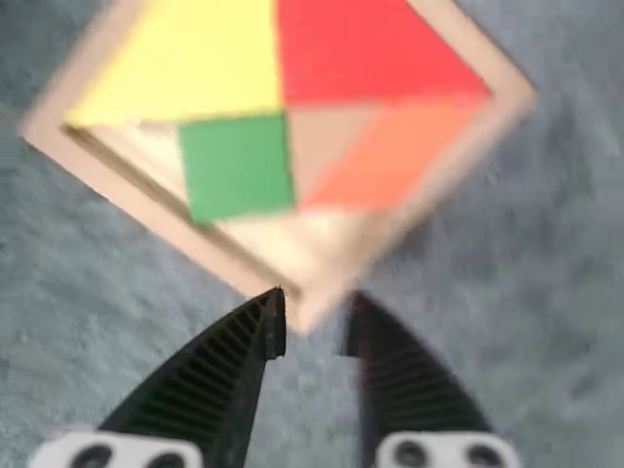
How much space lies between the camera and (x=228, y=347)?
10.3 cm

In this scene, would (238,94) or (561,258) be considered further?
(561,258)

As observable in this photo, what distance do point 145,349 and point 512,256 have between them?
15.7 cm

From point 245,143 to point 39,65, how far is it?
0.252ft

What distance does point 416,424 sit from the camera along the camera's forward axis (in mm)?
81

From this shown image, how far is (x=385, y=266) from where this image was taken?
18.1 cm

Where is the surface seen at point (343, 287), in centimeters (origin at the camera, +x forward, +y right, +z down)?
(17.2, 1.4, 2.3)

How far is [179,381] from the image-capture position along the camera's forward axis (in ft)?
0.30

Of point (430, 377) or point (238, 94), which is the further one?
point (238, 94)

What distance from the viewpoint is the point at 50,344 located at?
0.18 m

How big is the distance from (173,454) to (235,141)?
0.355 ft

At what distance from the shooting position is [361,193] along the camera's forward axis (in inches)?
6.44

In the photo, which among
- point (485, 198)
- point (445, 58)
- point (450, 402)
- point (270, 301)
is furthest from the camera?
point (485, 198)

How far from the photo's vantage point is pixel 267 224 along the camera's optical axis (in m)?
0.17

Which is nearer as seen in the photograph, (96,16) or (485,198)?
(96,16)

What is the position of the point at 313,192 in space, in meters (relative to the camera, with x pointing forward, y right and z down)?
(0.163, 0.002, -0.013)

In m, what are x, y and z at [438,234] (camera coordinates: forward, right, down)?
(0.178, 0.053, 0.002)

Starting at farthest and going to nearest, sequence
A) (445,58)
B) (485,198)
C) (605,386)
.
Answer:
(605,386), (485,198), (445,58)

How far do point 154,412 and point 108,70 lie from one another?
116mm

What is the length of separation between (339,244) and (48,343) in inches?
5.01

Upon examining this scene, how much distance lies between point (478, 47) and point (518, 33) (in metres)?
0.02

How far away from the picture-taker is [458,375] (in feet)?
0.64

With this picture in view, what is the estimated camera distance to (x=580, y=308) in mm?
190
